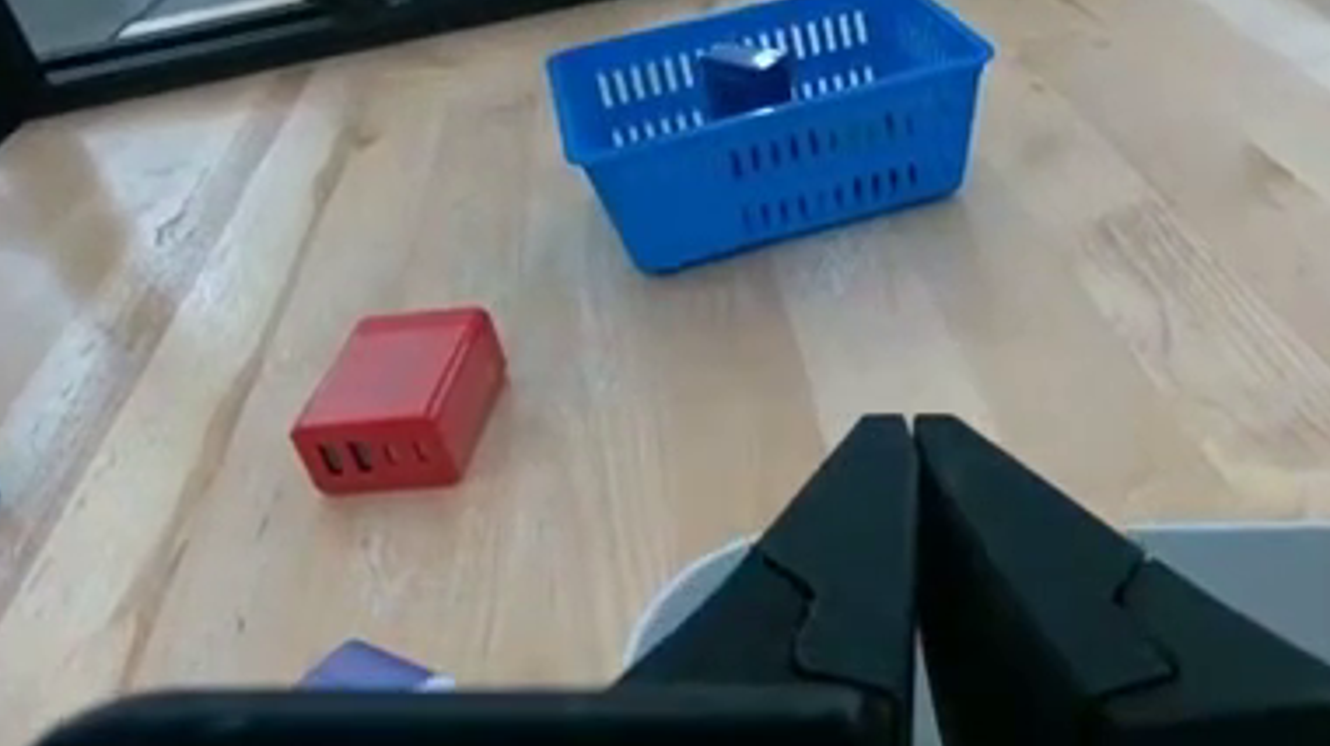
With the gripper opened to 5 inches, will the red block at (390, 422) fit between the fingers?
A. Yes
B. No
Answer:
A
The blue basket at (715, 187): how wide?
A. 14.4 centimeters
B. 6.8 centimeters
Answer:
A
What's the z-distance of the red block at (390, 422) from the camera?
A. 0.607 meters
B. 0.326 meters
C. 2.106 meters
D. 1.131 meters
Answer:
B
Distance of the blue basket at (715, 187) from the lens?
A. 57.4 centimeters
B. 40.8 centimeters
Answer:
B
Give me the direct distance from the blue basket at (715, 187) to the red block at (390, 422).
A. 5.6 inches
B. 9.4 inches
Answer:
A
